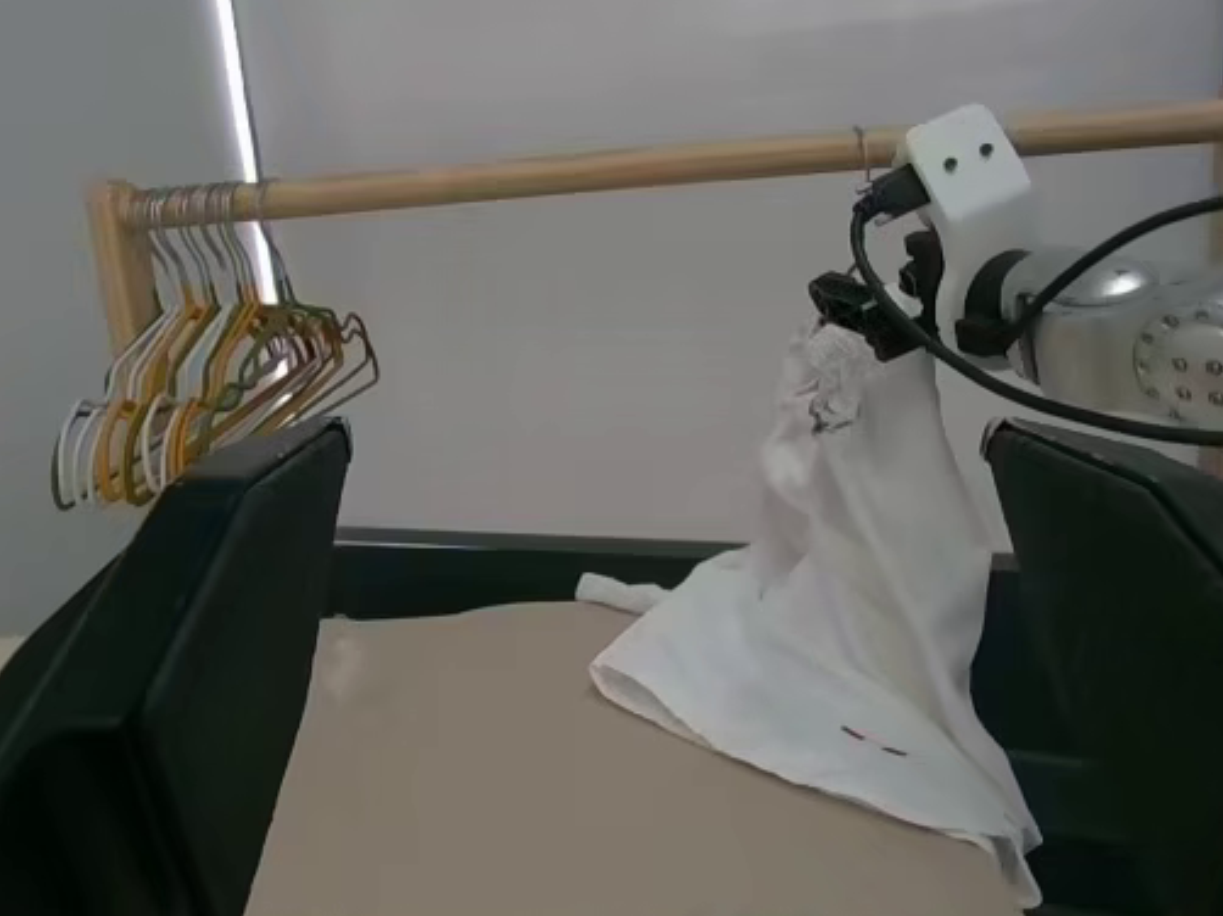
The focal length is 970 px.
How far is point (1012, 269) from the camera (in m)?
0.383
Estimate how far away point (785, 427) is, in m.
0.561
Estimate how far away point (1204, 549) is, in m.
0.070
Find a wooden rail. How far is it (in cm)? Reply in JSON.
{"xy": [624, 171], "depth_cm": 68.1}
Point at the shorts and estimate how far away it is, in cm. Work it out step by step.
Pixel: (849, 571)
Edges: (791, 780), (951, 454)
Span in the image = √((951 − 791)² + (780 − 454)²) = 363 px
Physical span ≈ 19.0 cm
Depth = focal length × physical span / span in the image = 970 × 19.0 / 363 = 50.8 cm
